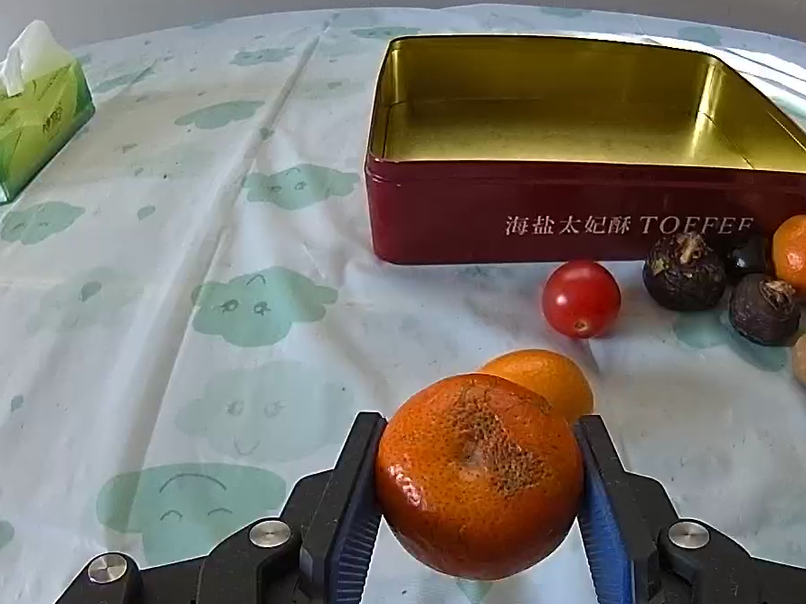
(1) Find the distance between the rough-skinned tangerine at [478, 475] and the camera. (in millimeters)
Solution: 92 millimeters
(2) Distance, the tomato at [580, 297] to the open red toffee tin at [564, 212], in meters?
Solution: 0.047 meters
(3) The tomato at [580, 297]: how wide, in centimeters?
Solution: 3.0 centimeters
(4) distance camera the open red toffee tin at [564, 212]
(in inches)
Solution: 9.2 inches
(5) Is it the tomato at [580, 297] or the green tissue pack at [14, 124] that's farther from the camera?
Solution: the green tissue pack
